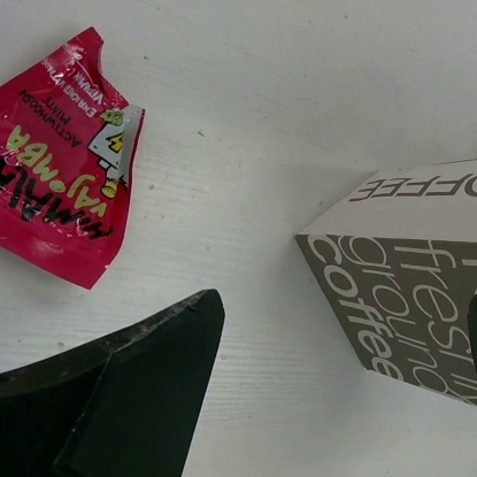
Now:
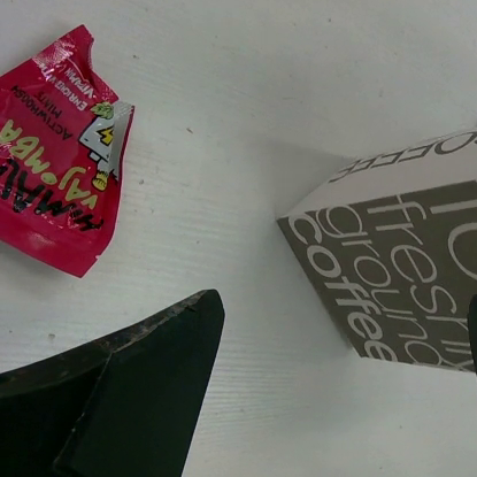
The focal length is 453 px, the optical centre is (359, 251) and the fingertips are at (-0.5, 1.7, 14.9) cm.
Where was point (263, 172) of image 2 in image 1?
[277, 178]
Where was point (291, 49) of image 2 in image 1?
[306, 48]
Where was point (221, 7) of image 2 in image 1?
[234, 4]
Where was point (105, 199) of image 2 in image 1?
[114, 206]
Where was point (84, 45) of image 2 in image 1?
[94, 48]
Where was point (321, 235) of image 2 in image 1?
[341, 258]
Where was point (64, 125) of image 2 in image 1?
[73, 132]
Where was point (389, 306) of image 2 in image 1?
[402, 333]
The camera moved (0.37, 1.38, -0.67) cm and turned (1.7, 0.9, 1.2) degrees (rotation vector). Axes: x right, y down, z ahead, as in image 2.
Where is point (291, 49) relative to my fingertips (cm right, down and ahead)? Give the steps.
Match in image 1: (306, 48)
Lens distortion: small
With the camera's turn undone = (306, 48) rotated by (-1.7, -0.9, -1.2) degrees = (295, 65)
Disparity in y = 65 - 49 = 16 px
Pixels from centre = 65 - 251 = -186 px
Depth = (focal length * move down - pixels from centre * move ahead) / disparity = (453 * 1.38 - (-186) * (-0.67)) / 16 = (625.14 - 124.62) / 16 = 500.52 / 16 = 31.3 cm
Right of the camera = (x - centre x) * depth / focal length = (291 - 359) * 31.3 / 453 = -4.7 cm
Down from the camera = (y - centre y) * depth / focal length = (49 - 251) * 31.3 / 453 = -14.0 cm
Offset = (right, down, depth) - fingertips = (-4.7, -14.0, 31.3) - (-0.5, 1.7, 14.9) = (-4.2, -15.7, 16.4) cm
Between the fingers? no
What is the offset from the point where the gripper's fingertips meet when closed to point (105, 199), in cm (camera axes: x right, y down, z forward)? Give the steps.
Match in image 1: (114, 206)
Lens distortion: small
With the camera's turn undone = (114, 206) rotated by (-1.7, -0.9, -1.2) degrees = (105, 224)
Disparity in y = 224 - 199 = 25 px
Pixels from centre = 224 - 251 = -27 px
Depth = (focal length * move down - pixels from centre * move ahead) / disparity = (453 * 1.38 - (-27) * (-0.67)) / 25 = (625.14 - 18.09) / 25 = 607.05 / 25 = 24.3 cm
Right of the camera ≈ -13.8 cm
Down from the camera ≈ -2.8 cm
Offset = (right, down, depth) - fingertips = (-13.8, -2.8, 24.3) - (-0.5, 1.7, 14.9) = (-13.3, -4.5, 9.4) cm
Between the fingers? no
